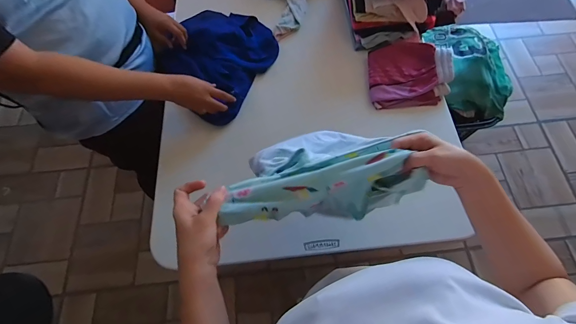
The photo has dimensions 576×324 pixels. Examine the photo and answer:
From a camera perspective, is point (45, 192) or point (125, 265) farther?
point (45, 192)

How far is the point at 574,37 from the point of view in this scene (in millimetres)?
1710

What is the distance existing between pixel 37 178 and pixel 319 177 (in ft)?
5.826

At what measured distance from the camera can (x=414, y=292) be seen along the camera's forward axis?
0.823 feet

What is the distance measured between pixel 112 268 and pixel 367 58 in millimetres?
1338

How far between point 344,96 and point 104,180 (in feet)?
4.343

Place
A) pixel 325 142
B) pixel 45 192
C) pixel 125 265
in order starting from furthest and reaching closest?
pixel 45 192, pixel 125 265, pixel 325 142

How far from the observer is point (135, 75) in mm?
602

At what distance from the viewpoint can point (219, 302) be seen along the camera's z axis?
363 millimetres

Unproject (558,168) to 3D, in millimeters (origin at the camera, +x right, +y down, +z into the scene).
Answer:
(1398, 34, 1408)

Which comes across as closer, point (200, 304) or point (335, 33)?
point (200, 304)

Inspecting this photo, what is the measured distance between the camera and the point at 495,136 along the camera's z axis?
1.471 meters

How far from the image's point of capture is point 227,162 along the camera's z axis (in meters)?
0.734

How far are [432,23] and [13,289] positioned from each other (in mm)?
1934

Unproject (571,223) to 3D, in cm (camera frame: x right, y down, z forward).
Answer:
(135.0, 29.4, 129.5)

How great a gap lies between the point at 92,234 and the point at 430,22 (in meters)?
1.617

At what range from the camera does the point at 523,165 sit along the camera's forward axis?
4.616 ft

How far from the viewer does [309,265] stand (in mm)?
1298

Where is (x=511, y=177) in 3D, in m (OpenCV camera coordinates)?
(1.135, 0.076, 1.396)

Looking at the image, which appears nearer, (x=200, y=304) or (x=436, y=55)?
(x=200, y=304)

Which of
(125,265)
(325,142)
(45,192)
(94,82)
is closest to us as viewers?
(325,142)

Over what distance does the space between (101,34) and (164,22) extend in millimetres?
210

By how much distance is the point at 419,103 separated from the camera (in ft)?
2.424
